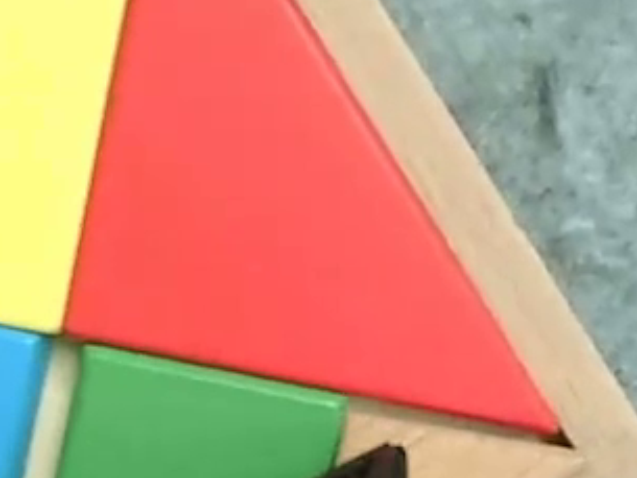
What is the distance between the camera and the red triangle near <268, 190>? 0.128m
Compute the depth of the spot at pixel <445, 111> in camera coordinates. 0.128m
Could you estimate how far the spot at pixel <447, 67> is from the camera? 0.136m
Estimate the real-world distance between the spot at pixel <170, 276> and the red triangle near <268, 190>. 0.017m
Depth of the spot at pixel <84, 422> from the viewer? 0.128m
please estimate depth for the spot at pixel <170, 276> 0.128m
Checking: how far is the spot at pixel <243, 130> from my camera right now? 0.127m
